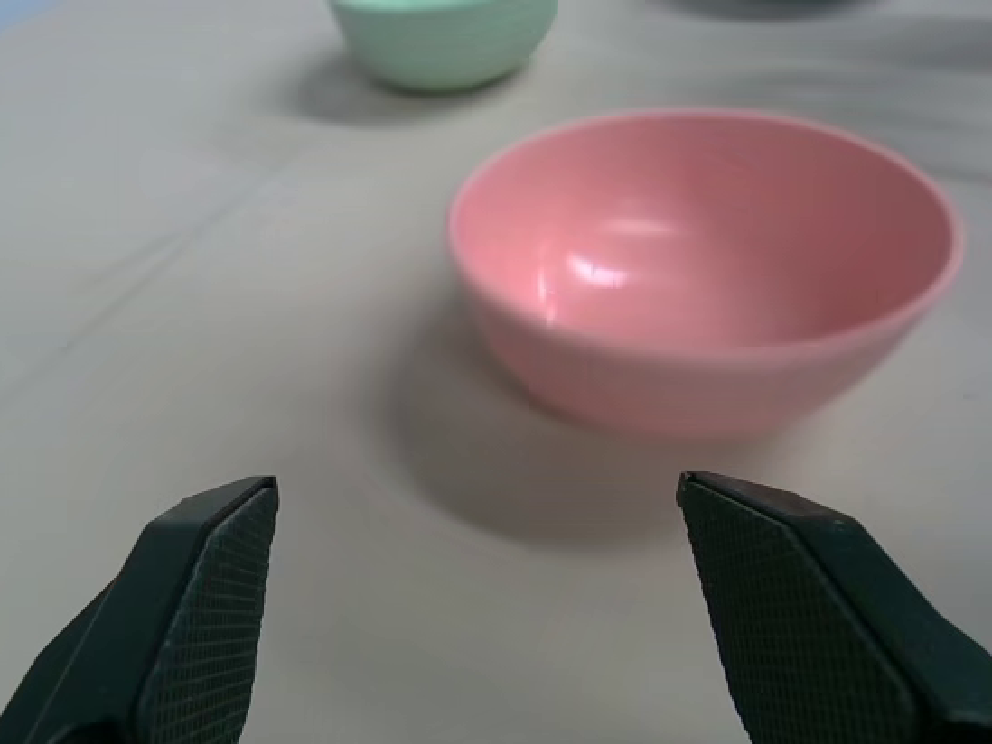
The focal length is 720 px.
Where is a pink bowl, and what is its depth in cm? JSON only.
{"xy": [701, 259], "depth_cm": 24.5}
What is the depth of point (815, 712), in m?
0.07
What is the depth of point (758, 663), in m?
0.08
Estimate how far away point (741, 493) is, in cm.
8.9
